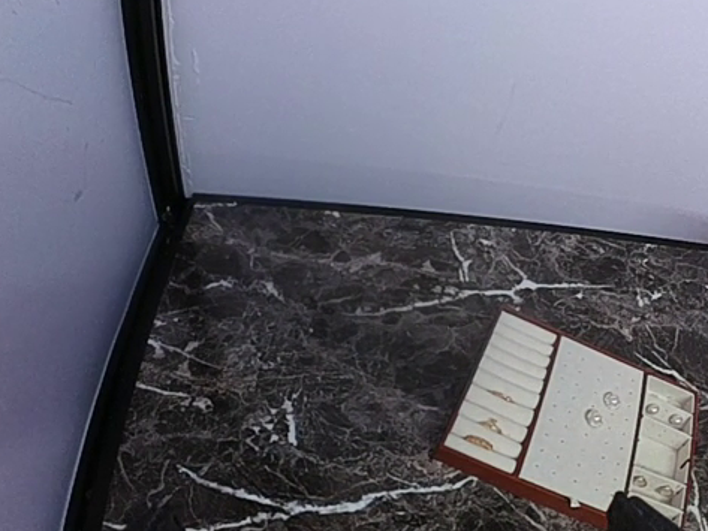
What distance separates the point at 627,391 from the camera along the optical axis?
393mm

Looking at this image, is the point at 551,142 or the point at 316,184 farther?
the point at 316,184

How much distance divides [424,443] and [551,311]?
0.195 metres

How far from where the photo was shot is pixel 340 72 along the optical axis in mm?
471

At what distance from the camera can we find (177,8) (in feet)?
1.390

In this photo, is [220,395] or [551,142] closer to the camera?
[220,395]

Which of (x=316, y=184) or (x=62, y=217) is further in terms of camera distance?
(x=316, y=184)

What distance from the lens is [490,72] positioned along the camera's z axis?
462 mm

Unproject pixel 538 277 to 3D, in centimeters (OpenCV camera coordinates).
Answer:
(19.0, 1.2, 50.9)

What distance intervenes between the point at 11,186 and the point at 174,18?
0.243m

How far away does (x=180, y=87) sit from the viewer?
0.483 meters

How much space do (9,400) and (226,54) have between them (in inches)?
14.04

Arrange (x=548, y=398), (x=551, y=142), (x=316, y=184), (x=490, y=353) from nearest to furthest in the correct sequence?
(x=548, y=398) < (x=490, y=353) < (x=551, y=142) < (x=316, y=184)

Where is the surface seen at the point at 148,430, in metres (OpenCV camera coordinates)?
(-0.159, 0.126, 0.362)

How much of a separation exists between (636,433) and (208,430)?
1.134 ft

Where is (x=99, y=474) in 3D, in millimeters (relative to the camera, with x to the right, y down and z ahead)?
(-197, 159, 340)

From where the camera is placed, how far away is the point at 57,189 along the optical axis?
0.339m

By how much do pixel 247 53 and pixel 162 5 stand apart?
9.6cm

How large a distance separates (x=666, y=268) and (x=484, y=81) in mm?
318

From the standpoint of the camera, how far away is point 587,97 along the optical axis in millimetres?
472

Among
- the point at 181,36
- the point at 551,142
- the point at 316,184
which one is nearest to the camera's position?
the point at 181,36

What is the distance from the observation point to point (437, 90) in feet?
1.572

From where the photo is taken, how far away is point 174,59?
459 millimetres
